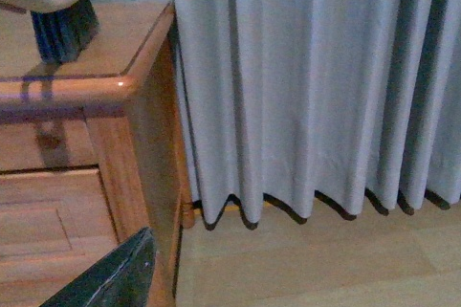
<question>Under 1000 millimetres from my fingertips to the brush? Return JSON.</question>
<answer>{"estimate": true}</answer>
